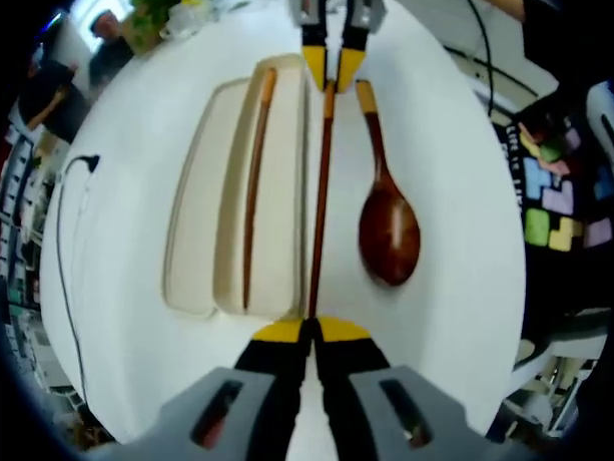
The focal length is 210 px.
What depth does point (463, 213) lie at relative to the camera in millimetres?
126

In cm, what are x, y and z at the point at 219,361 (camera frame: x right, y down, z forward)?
(-6.4, 9.5, 12.2)

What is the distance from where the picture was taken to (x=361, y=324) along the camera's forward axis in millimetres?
119

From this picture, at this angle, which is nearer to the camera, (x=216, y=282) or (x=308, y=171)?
(x=216, y=282)

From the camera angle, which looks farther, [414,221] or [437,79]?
[437,79]

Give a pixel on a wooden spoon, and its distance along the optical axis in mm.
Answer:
(389,235), 113 mm

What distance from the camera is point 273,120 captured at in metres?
0.164

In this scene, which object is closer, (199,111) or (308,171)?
(308,171)

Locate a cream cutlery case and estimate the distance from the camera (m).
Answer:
(201, 203), 0.155 m

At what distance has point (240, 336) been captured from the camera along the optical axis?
4.96 inches

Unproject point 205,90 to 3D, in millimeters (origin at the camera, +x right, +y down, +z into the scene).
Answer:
(-133, -180, 205)

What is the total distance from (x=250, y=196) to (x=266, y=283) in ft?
0.200

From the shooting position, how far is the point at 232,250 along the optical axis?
136 millimetres

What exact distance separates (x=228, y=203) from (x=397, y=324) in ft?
0.450

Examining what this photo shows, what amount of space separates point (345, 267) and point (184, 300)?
12.2 cm

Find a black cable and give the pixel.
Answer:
(59, 249)

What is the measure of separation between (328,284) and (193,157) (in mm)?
163

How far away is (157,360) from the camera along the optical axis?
0.415 feet

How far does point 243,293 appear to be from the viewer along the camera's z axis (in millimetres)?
128

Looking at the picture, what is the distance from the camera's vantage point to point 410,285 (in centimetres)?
12.0
